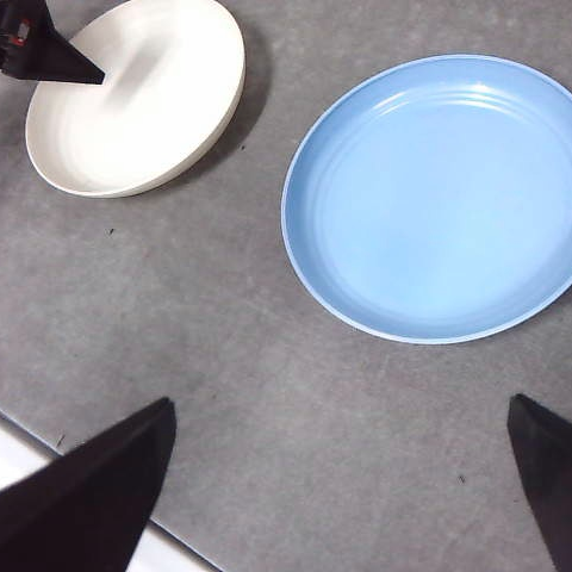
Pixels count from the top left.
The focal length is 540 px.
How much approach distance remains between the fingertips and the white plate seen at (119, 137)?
Approx. 356 millimetres
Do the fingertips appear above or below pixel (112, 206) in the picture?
Below
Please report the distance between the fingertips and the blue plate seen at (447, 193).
Approx. 254 millimetres
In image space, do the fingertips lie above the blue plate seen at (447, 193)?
No
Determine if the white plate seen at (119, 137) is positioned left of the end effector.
Yes
